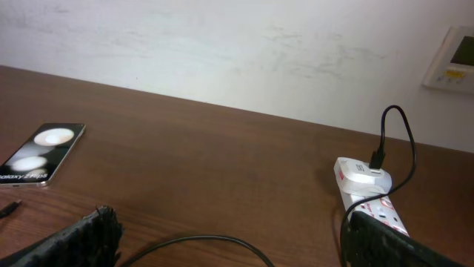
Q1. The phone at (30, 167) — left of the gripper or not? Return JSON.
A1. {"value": true}

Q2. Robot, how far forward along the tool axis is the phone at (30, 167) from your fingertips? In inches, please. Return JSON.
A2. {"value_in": 8}

